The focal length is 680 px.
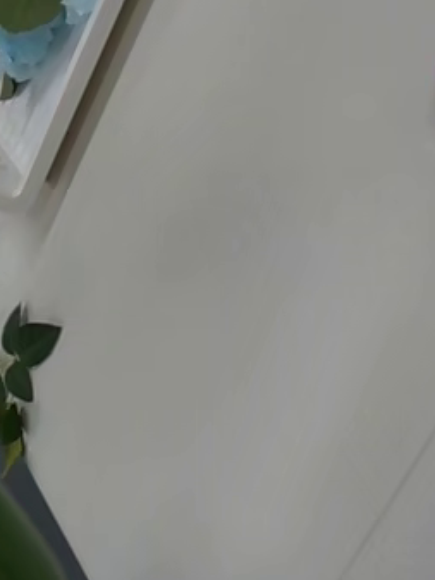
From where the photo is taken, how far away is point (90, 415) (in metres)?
0.62

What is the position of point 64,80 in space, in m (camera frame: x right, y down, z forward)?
(-0.154, -0.211, 0.677)

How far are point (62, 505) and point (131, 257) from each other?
0.24m

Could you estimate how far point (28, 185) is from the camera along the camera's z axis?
715 mm

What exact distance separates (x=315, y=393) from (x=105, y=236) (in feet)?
0.98

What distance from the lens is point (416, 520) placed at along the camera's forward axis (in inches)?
14.53

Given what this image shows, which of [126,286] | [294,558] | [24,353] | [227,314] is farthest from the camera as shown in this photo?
[24,353]

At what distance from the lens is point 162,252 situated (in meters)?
0.58

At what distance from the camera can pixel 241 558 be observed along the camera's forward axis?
45.7 centimetres

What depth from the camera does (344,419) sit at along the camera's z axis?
415mm

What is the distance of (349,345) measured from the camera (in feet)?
1.38

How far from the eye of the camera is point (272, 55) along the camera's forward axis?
0.52 metres

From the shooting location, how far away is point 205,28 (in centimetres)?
58.9

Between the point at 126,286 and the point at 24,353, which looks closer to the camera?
the point at 126,286

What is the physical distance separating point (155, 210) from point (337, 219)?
203mm

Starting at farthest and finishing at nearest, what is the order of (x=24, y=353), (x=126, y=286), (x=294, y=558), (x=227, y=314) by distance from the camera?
(x=24, y=353) → (x=126, y=286) → (x=227, y=314) → (x=294, y=558)

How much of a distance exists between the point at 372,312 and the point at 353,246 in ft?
0.15

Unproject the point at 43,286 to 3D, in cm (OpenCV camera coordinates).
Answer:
(-18.8, -0.3, 72.5)

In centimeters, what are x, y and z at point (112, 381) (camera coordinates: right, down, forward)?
(-9.4, 8.2, 60.1)

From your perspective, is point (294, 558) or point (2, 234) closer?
point (294, 558)

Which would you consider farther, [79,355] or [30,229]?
[30,229]

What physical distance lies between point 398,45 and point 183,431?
12.30 inches

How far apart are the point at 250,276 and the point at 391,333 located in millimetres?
127
